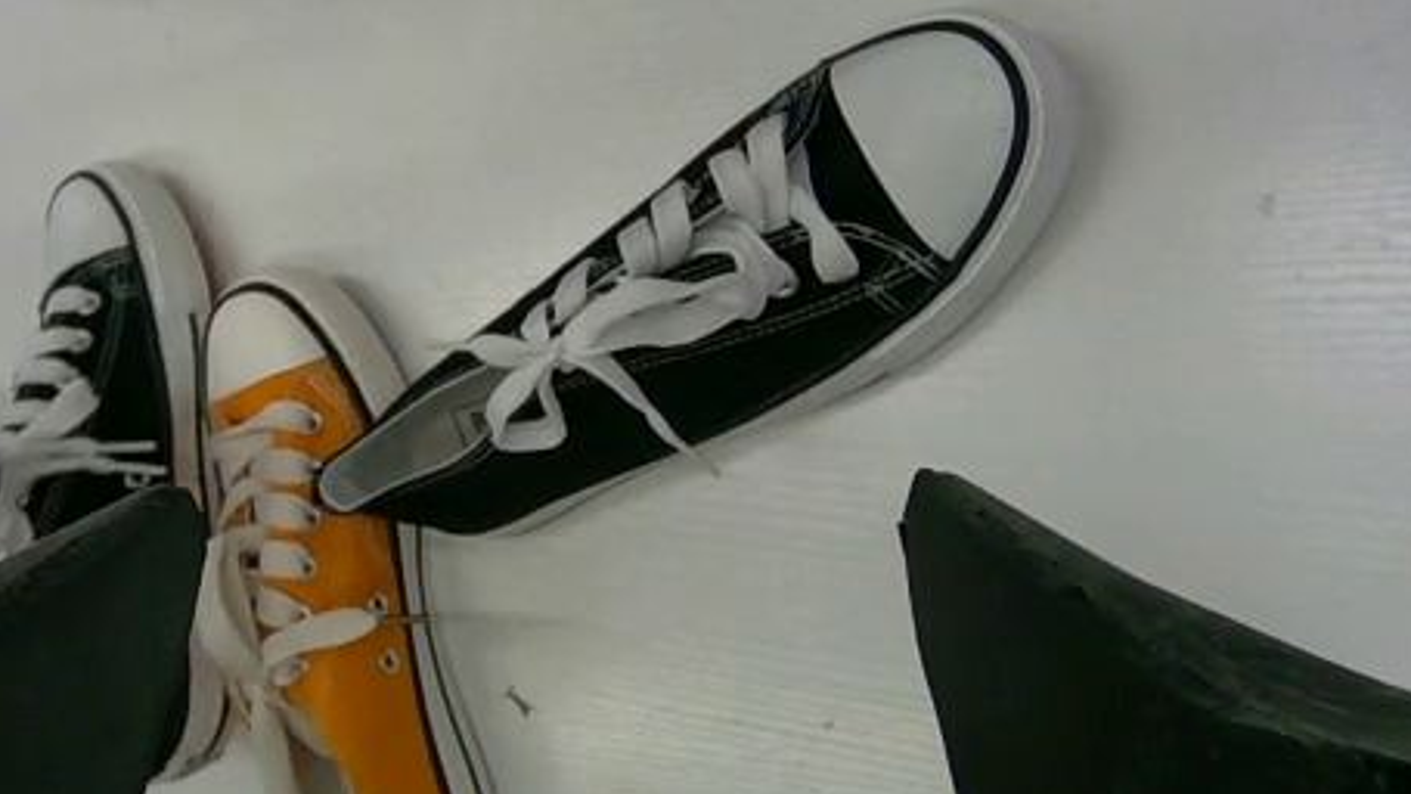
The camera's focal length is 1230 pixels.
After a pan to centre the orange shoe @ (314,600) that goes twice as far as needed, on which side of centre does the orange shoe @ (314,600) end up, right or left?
right
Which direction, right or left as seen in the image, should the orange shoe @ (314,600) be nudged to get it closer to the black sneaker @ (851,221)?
right
